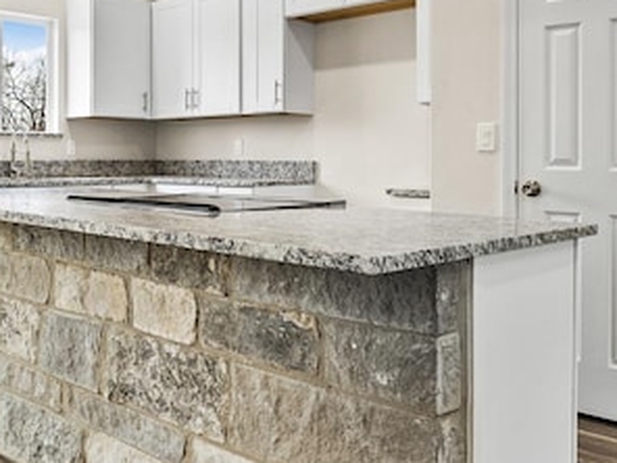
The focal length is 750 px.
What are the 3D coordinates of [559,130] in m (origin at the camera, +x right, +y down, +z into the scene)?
(0.99, -0.42, 3.26)

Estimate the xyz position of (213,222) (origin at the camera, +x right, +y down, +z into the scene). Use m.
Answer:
(-0.22, -0.02, 1.72)

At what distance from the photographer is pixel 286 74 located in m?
4.69

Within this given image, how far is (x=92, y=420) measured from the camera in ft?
7.05

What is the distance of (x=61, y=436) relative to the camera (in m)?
2.25

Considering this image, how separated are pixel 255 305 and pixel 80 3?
4070mm

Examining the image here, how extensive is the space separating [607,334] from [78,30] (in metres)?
3.80

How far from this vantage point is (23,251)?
234cm

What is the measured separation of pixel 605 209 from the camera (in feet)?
10.5

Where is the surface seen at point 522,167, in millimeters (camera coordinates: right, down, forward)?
(875, -275, 3358)

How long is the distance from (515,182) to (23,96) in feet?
11.2

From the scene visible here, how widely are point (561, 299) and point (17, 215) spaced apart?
1338 millimetres

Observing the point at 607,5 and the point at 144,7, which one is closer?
the point at 607,5

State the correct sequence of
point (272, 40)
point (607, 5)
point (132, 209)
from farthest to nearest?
point (272, 40)
point (607, 5)
point (132, 209)

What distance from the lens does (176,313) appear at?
188 cm

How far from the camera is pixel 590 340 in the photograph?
328 centimetres

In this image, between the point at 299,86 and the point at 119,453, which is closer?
the point at 119,453

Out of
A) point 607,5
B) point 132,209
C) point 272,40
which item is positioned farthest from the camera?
point 272,40

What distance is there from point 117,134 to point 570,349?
4367mm

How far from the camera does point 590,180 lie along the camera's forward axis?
10.5 ft

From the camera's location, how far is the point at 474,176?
3.47 metres

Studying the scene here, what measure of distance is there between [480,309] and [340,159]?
3359mm

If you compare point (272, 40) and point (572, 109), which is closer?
point (572, 109)
